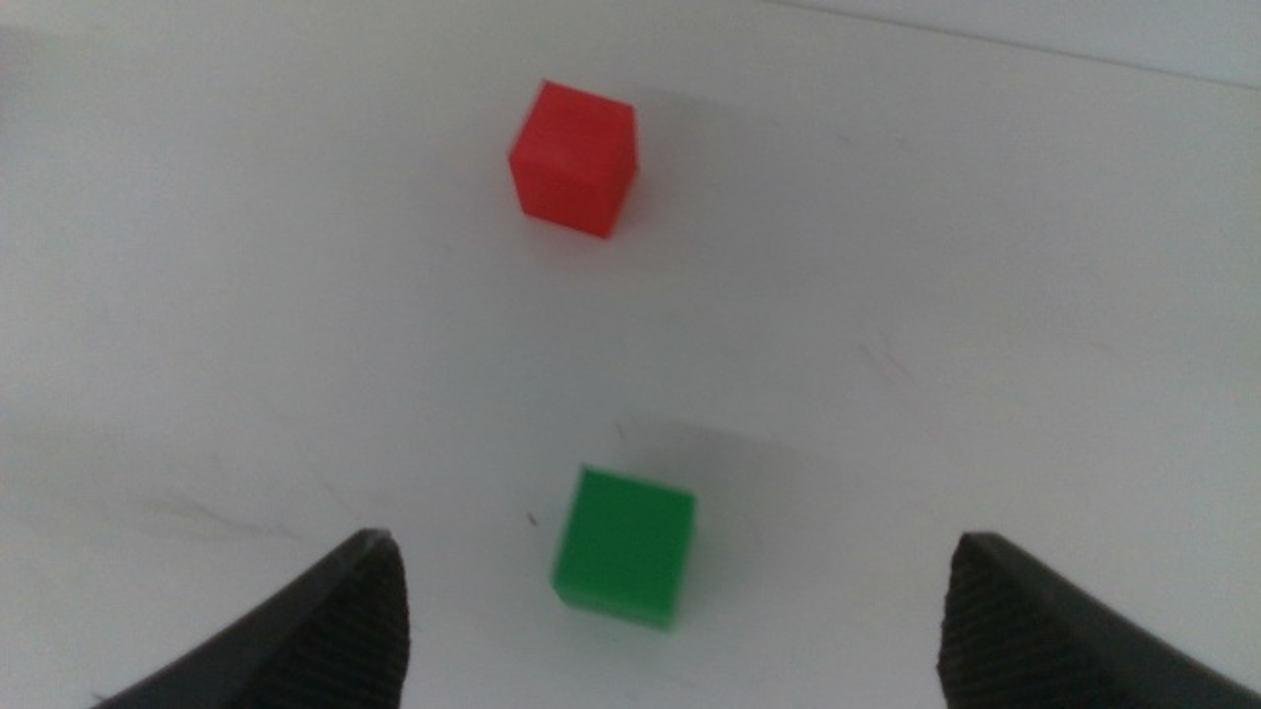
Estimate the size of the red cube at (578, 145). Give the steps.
Real size ~ 7.0 cm
Opposite edges: (555, 222), (593, 96)
Size in the image = sqrt((593 - 555)**2 + (222 - 96)**2) = 132 px
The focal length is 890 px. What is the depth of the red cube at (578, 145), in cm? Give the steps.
Depth = focal length * real size / size in the image = 890 * 7.0 / 132 = 47.2 cm
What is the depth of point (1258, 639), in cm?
39.7
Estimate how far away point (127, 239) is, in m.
0.50
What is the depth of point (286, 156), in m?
0.52
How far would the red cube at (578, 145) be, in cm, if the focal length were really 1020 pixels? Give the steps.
Depth = focal length * real size / size in the image = 1020 * 7.0 / 132 = 54.1 cm
